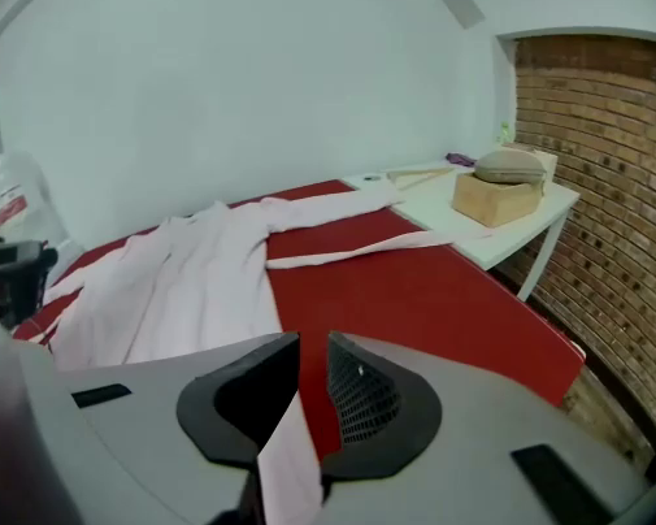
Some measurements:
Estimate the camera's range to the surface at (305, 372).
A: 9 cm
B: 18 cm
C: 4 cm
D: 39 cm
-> B
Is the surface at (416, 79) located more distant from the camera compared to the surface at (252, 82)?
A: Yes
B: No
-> A
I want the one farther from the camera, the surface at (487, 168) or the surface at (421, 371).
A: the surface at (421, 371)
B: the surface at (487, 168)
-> B
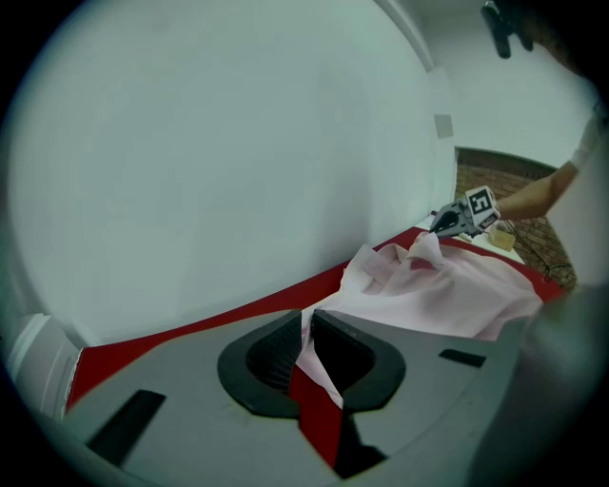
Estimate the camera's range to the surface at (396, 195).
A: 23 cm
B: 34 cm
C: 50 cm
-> C
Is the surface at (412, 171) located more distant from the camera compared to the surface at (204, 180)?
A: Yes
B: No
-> A
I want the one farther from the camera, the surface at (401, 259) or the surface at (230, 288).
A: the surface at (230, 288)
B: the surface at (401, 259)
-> B
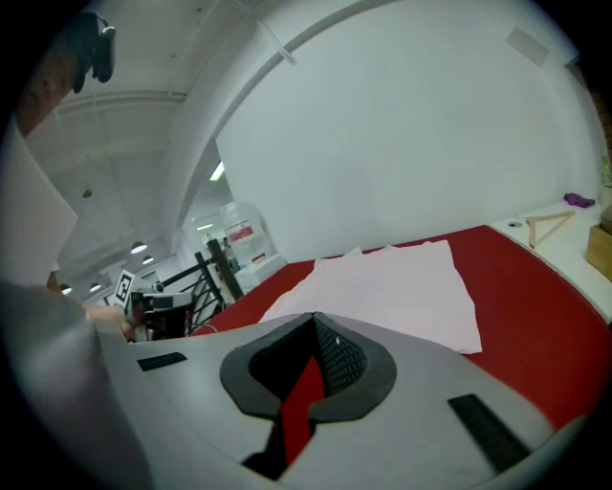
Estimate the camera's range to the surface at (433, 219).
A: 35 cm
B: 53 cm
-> B
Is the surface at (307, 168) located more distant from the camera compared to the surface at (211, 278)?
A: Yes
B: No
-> B
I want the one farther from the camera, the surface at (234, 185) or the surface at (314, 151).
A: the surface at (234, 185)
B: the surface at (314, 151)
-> A
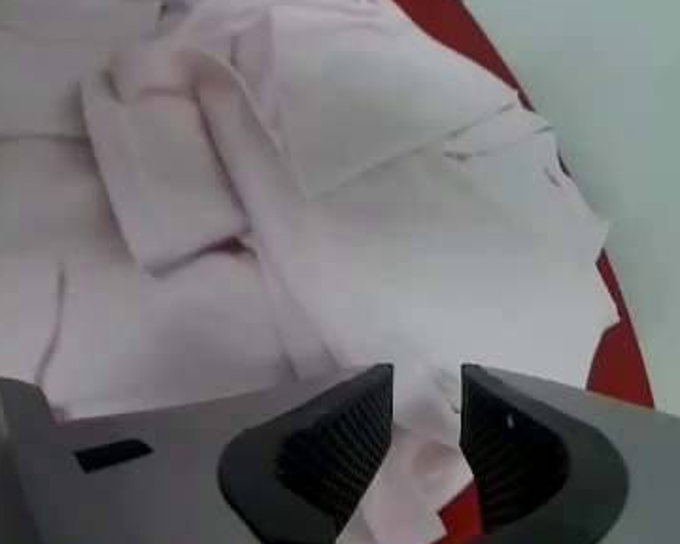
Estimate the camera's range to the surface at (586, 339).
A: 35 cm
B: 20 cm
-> B
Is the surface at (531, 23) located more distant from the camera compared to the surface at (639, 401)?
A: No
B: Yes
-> B
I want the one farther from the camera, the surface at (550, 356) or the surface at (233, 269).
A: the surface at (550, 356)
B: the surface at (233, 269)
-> A
